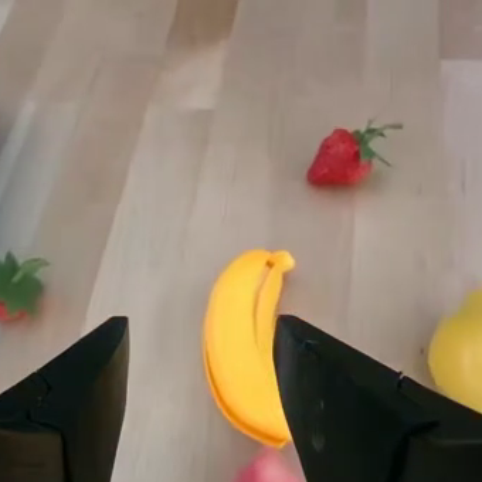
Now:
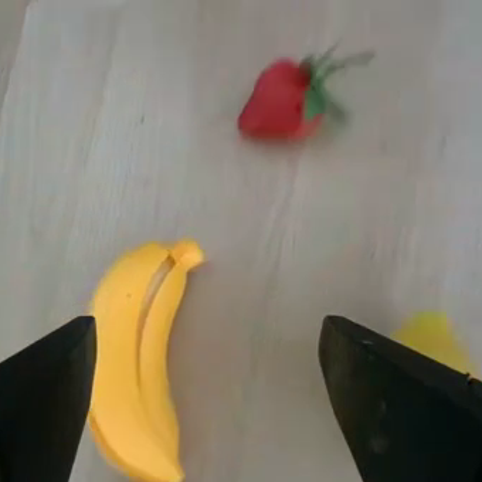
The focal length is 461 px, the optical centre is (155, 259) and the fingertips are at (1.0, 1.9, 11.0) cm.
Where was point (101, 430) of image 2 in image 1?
[222, 397]
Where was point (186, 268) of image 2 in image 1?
[282, 269]
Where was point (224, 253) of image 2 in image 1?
[308, 267]
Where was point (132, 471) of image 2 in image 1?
[253, 433]
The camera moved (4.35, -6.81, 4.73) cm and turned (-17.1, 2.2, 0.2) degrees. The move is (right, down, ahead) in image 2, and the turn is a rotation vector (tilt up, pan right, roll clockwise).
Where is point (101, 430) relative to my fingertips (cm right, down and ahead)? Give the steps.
Match in image 1: (222, 397)
Lens distortion: small
With the camera's turn undone = (222, 397) rotated by (17.1, -2.2, -0.2) degrees = (202, 255)
Parallax in y = 255 - 430 = -175 px
Pixels from centre = 255 - 259 = -4 px
Depth = (focal length × move down - pixels from centre × move ahead) / parallax = (461 × (-6.81) - (-4) × 4.73) / (-175) = (-3139.41 - (-18.92)) / (-175) = -3120.49 / (-175) = 17.8 cm
Right of the camera = (x - centre x) × depth / focal length = (101 - 155) × 17.8 / 461 = -2.1 cm
Down from the camera = (y - centre y) × depth / focal length = (430 - 259) × 17.8 / 461 = 6.6 cm
From the fingertips = (right, down, depth) - fingertips = (-2.1, 6.6, 17.8) - (1.0, 1.9, 11.0) = (-3.1, 4.7, 6.8) cm
Would closing now pinch that exact spot? no
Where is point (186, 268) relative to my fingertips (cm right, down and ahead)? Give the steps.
Match in image 1: (282, 269)
Lens distortion: small
With the camera's turn undone = (282, 269) rotated by (17.1, -2.2, -0.2) degrees = (267, 128)
Parallax in y = 128 - 268 = -140 px
Pixels from centre = 128 - 259 = -131 px
Depth = (focal length × move down - pixels from centre × move ahead) / parallax = (461 × (-6.81) - (-131) × 4.73) / (-140) = (-3139.41 - (-619.63)) / (-140) = -2519.78 / (-140) = 18.0 cm
Right of the camera = (x - centre x) × depth / focal length = (186 - 155) × 18.0 / 461 = 1.2 cm
Down from the camera = (y - centre y) × depth / focal length = (268 - 259) × 18.0 / 461 = 0.4 cm
From the fingertips = (right, down, depth) - fingertips = (1.2, 0.4, 18.0) - (1.0, 1.9, 11.0) = (0.2, -1.5, 7.0) cm
Would closing now pinch that exact spot? no
